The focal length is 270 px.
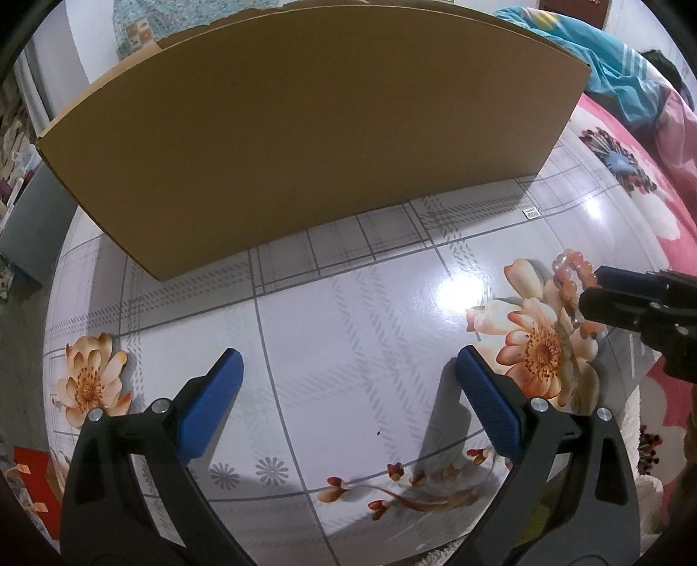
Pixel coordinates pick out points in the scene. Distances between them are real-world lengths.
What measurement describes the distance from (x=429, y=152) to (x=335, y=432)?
0.139m

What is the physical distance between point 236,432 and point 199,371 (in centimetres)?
3.5

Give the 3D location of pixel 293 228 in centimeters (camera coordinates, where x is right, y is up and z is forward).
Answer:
(-3.1, 2.6, 13.9)

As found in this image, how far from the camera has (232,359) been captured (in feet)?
0.331

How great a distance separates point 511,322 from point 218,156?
15.4 centimetres

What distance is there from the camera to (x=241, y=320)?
122 millimetres

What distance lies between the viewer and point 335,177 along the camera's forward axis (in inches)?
4.61

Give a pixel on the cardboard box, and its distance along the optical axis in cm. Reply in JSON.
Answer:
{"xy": [304, 130], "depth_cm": 8.8}

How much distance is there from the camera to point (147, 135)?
0.061 metres

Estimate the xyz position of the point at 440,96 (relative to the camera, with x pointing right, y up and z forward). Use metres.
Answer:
(0.038, 0.077, 0.090)

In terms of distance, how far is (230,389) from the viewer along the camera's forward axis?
9.5cm

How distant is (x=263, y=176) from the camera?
3.98 inches

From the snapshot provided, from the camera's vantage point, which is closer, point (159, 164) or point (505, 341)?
point (159, 164)

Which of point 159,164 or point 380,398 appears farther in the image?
point 380,398

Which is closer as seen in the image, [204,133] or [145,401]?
[204,133]

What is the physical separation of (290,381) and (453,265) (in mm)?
100

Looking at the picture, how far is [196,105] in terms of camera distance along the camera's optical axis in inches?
2.43

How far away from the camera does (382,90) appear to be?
3.22 inches
